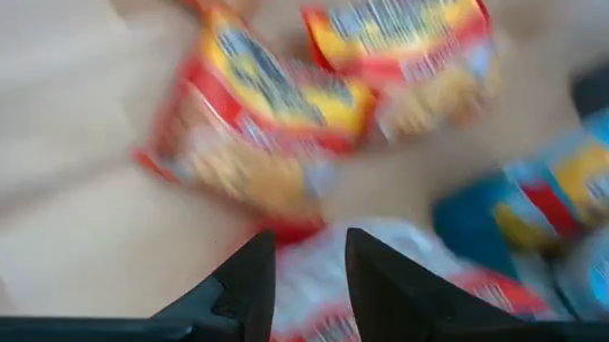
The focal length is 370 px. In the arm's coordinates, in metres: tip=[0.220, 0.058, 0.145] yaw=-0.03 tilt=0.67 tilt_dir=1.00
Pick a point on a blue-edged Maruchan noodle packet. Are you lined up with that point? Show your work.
Blue-edged Maruchan noodle packet: at (547, 198)
Going straight down, the gripper lands at: (203, 250)
Offset right in the image ≈ 0.193 m
Offset up in the image ≈ 0.032 m
Image right, in the arm's axes = (cos(yaw), sin(yaw)) = (cos(-0.03), sin(-0.03)) = (1.000, -0.030)
Image up, in the arm's axes = (-sin(yaw), cos(yaw)) = (0.030, 1.000)
Move = offset right × image right + offset up × image up = 0.193 × (1.000, -0.030) + 0.032 × (0.030, 1.000) = (0.194, 0.026) m
Target = tip + move = (0.220, 0.058) + (0.194, 0.026) = (0.414, 0.084) m
Length of the move = √(0.194² + 0.026²) = 0.196 m
Lined up (within 0.02 m)? 0.196 ≥ 0.02, so no
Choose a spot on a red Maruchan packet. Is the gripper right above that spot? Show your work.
Red Maruchan packet: at (265, 117)
Going straight down, the gripper lands at: (203, 250)
Offset right in the image ≈ 0.023 m
Offset up in the image ≈ 0.079 m
Image right, in the arm's axes = (cos(yaw), sin(yaw)) = (cos(-0.03), sin(-0.03)) = (1.000, -0.030)
Image up, in the arm's axes = (-sin(yaw), cos(yaw)) = (0.030, 1.000)
Move = offset right × image right + offset up × image up = 0.023 × (1.000, -0.030) + 0.079 × (0.030, 1.000) = (0.025, 0.078) m
Target = tip + move = (0.220, 0.058) + (0.025, 0.078) = (0.245, 0.136) m
Length of the move = √(0.025² + 0.078²) = 0.082 m
Lined up (within 0.02 m)? 0.082 ≥ 0.02, so no
